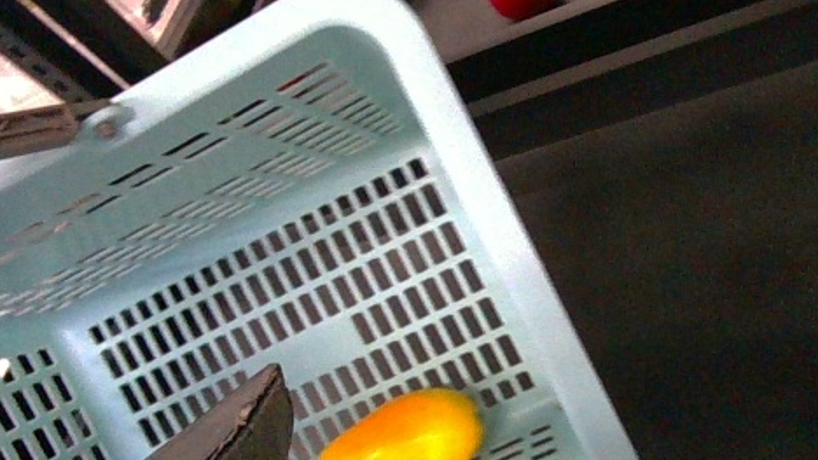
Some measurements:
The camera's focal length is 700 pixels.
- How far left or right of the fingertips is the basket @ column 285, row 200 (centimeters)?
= 15.0 to the left
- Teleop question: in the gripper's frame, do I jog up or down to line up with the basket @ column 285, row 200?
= down
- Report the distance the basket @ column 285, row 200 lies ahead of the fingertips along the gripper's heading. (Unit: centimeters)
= 32.3
